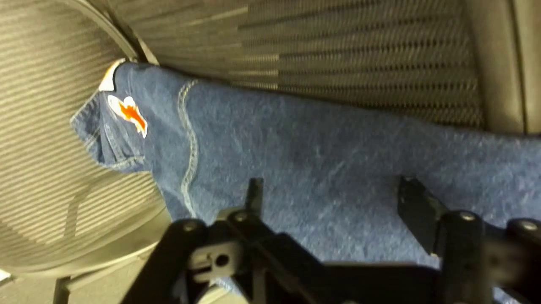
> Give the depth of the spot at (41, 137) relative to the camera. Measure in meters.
0.559 m
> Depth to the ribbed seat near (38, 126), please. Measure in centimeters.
55.0 cm
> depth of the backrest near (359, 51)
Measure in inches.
6.0 in
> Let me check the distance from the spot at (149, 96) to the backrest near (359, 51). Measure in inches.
10.1 in
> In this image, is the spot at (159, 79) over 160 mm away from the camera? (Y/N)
Y
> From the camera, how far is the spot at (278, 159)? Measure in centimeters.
21.8 cm
